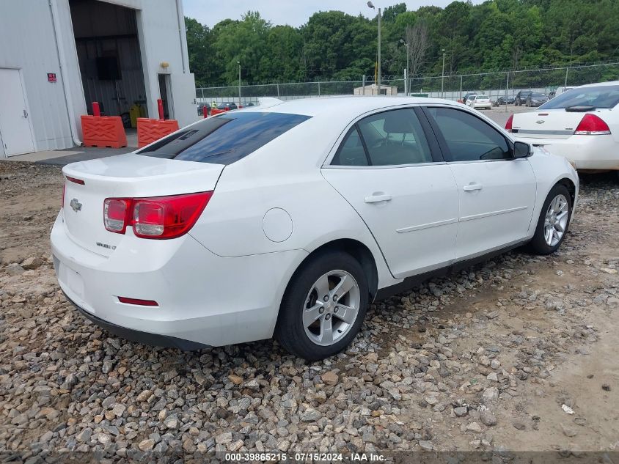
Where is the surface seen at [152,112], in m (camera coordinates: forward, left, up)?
(19.90, 6.37, 4.87)

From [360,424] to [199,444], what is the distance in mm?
835

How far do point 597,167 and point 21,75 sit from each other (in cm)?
1436

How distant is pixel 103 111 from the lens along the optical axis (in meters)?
26.1

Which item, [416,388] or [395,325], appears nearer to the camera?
[416,388]

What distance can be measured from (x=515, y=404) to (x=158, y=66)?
20.5 m

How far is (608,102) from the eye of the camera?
737 cm

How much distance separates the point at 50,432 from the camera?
2.55 m

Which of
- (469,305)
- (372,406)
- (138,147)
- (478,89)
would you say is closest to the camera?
(372,406)

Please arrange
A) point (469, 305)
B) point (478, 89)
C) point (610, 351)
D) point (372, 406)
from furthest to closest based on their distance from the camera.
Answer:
point (478, 89)
point (469, 305)
point (610, 351)
point (372, 406)

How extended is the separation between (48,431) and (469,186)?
3.17 metres

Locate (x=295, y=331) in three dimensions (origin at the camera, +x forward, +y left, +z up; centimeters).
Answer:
(286, 8, -58)

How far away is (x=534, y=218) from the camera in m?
4.56

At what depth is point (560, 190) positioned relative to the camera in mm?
4869

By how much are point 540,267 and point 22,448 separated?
437 centimetres

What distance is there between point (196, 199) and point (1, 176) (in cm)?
996

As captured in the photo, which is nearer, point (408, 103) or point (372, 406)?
point (372, 406)

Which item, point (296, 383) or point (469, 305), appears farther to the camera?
point (469, 305)

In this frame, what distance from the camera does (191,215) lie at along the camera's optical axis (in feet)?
8.13

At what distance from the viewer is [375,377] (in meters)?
2.99

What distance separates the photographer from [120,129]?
14871mm

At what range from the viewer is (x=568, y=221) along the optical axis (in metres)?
5.18

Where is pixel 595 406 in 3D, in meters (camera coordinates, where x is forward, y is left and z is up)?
(2.69, -1.57, -0.96)
